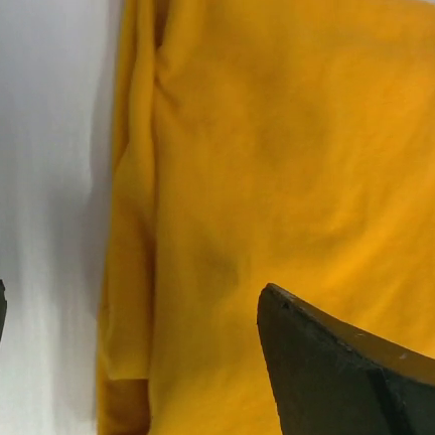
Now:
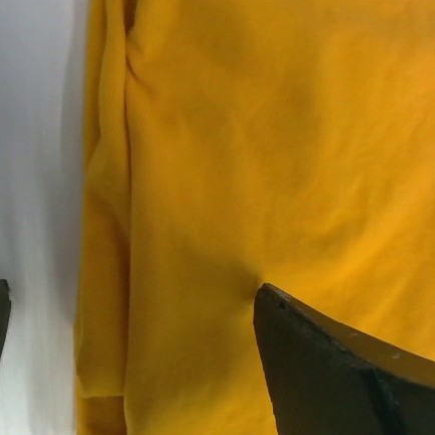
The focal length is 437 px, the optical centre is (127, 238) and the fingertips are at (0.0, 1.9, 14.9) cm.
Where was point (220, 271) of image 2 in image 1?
[235, 267]
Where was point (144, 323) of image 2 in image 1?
[164, 312]
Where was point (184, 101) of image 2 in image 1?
[205, 113]
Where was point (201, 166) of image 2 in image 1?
[214, 171]
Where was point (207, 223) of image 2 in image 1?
[223, 223]
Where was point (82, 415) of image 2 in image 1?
[102, 402]
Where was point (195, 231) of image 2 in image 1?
[213, 230]
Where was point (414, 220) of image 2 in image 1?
[409, 223]
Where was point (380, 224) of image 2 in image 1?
[378, 226]
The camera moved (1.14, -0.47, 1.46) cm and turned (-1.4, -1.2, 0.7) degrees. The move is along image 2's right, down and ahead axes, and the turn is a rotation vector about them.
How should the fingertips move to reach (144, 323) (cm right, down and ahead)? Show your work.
In image 1: (164, 312)
Lens distortion: small
Corrected for the turn = (164, 312) rotated by (1.4, 1.2, -0.7) degrees = (174, 301)
Shift in x = 174 - 144 = 30 px
Pixels from centre = 174 - 127 = 47 px
Depth = (focal length * move right - pixels from centre * move ahead) / shift = (437 * 1.14 - 47 * 1.46) / 30 = (498.18 - 68.62) / 30 = 429.56 / 30 = 14.3 cm
Right of the camera = (x - centre x) * depth / focal length = (144 - 127) * 14.3 / 437 = 0.6 cm
Down from the camera = (y - centre y) * depth / focal length = (323 - 238) * 14.3 / 437 = 2.8 cm
From the fingertips = (right, down, depth) - fingertips = (0.6, 2.8, 14.3) - (0.0, 1.9, 14.9) = (0.6, 0.9, -0.6) cm
Would the fingertips close on that exact spot? yes
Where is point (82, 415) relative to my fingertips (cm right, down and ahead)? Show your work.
In image 1: (102, 402)
Lens distortion: small
Corrected for the turn = (102, 402) rotated by (1.4, 1.2, -0.7) degrees = (113, 390)
Shift in x = 113 - 82 = 31 px
Pixels from centre = 113 - 127 = -14 px
Depth = (focal length * move right - pixels from centre * move ahead) / shift = (437 * 1.14 - (-14) * 1.46) / 31 = (498.18 - (-20.44)) / 31 = 518.62 / 31 = 16.7 cm
Right of the camera = (x - centre x) * depth / focal length = (82 - 127) * 16.7 / 437 = -1.7 cm
Down from the camera = (y - centre y) * depth / focal length = (415 - 238) * 16.7 / 437 = 6.8 cm
From the fingertips = (right, down, depth) - fingertips = (-1.7, 6.8, 16.7) - (0.0, 1.9, 14.9) = (-1.7, 4.9, 1.8) cm
Would the fingertips close on that exact spot? no
